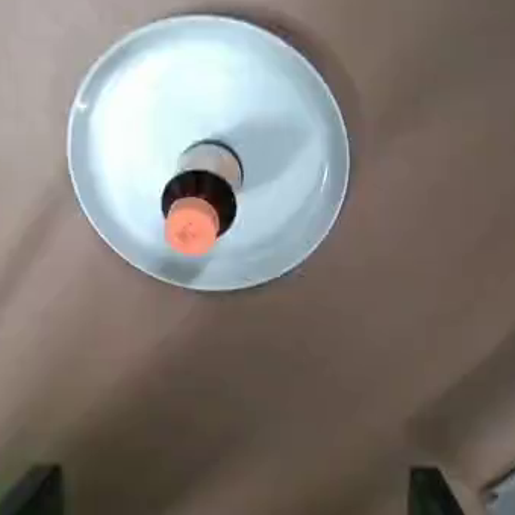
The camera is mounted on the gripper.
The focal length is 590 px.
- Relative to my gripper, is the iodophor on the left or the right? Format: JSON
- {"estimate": "left"}
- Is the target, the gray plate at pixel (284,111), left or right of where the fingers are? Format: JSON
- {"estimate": "right"}
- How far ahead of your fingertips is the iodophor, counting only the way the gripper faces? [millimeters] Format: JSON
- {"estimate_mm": 167}
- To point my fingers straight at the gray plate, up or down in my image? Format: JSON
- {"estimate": "up"}
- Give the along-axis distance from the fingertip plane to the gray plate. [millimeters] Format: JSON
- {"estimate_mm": 239}
